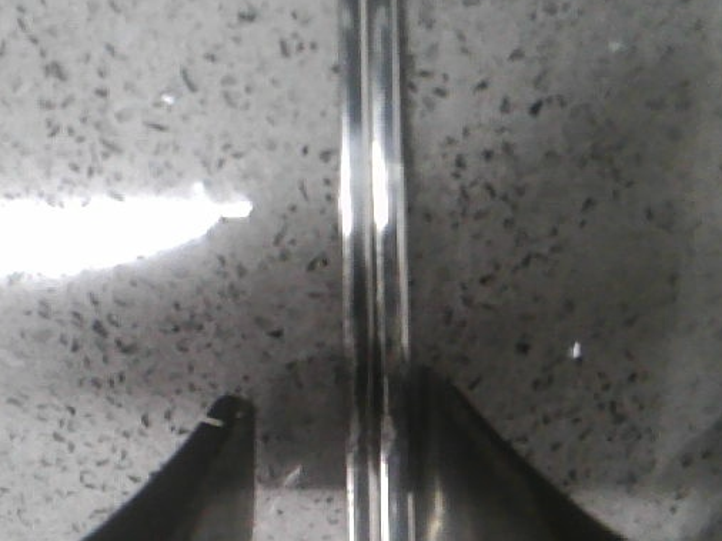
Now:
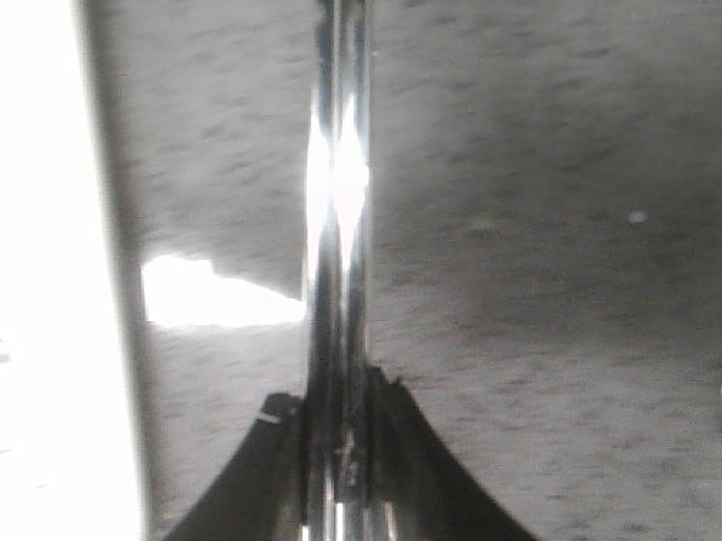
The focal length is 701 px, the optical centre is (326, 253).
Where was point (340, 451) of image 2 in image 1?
moved
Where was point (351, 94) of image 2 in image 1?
moved
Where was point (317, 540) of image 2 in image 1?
moved
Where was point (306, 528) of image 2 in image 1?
moved
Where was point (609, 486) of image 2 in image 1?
out of view
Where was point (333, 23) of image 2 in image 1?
moved
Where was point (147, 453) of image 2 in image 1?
out of view
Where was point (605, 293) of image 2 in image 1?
[524, 453]
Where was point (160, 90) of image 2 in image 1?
out of view
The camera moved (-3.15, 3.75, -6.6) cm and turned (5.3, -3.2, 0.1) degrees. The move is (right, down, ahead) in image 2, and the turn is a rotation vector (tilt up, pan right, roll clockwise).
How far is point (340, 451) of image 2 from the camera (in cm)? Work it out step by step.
Match in image 1: it moved, so can't triangulate
Estimated depth ≈ 10.5 cm
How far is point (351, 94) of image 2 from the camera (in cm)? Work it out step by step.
Match in image 1: it moved, so can't triangulate
Estimated depth ≈ 10.3 cm
